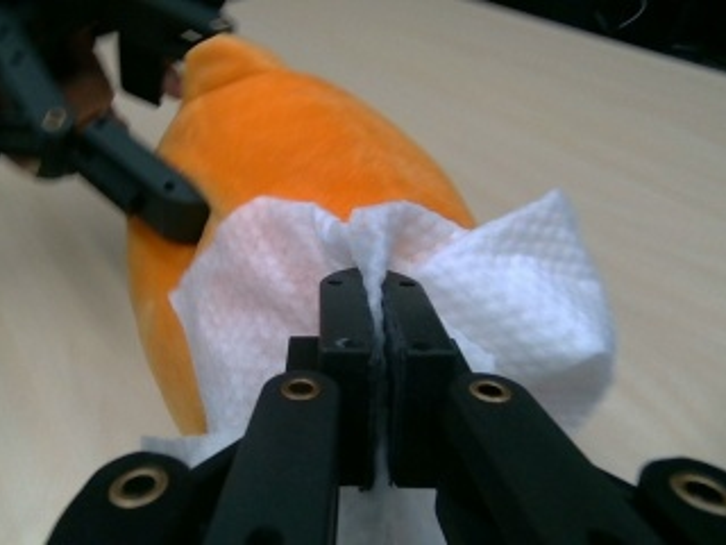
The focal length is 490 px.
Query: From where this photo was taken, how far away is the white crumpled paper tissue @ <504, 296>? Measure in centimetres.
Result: Approximately 10.2 centimetres.
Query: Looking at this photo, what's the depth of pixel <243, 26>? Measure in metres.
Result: Around 0.527 metres.
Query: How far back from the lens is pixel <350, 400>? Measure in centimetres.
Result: I'd say 7.5 centimetres.
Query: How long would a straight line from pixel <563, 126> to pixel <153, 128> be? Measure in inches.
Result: Close to 12.4 inches.
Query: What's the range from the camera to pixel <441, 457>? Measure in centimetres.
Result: Around 7.4 centimetres.
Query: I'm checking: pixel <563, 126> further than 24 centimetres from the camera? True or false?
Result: True
